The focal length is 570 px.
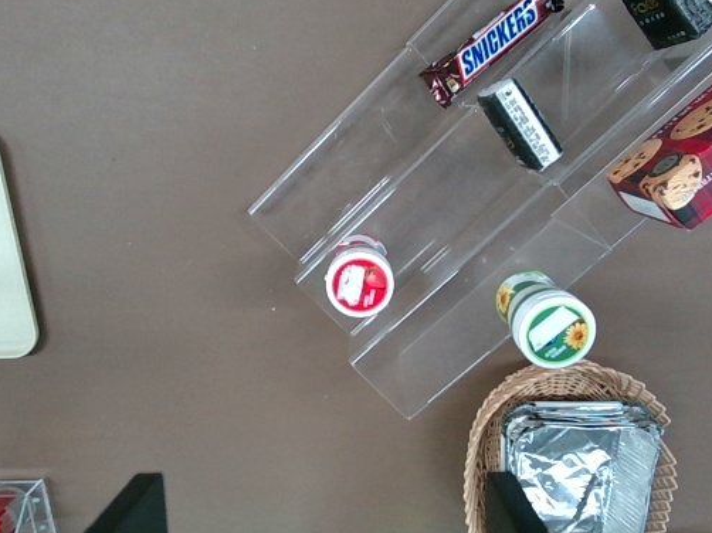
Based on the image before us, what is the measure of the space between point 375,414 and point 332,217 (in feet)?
0.770

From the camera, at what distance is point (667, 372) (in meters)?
0.629

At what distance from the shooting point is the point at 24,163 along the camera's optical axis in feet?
1.914

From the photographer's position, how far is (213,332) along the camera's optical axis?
627mm

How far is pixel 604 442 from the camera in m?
0.587

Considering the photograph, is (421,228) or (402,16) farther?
(421,228)

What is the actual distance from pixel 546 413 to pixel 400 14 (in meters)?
0.424

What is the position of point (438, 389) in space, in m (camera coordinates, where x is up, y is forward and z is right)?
(-0.115, 0.522, 0.078)

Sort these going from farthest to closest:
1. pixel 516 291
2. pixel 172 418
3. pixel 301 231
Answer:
pixel 172 418
pixel 301 231
pixel 516 291

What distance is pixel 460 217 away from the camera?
1.945 ft

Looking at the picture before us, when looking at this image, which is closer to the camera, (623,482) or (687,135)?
(687,135)

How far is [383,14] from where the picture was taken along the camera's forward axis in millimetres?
545

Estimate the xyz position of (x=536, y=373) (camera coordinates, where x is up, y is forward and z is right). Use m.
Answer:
(-0.114, 0.594, 0.193)

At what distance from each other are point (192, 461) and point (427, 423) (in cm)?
28.4

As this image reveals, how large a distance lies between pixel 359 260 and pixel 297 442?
0.336m

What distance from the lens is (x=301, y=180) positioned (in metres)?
0.581

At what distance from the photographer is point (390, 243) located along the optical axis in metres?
0.601

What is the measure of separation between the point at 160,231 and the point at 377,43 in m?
0.294

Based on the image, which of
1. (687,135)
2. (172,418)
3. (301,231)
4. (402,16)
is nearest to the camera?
(687,135)

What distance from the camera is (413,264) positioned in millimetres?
604

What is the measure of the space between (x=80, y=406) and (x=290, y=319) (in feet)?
0.888

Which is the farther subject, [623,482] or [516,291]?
[623,482]

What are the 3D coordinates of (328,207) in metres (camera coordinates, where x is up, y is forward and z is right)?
(0.061, 0.591, -0.029)
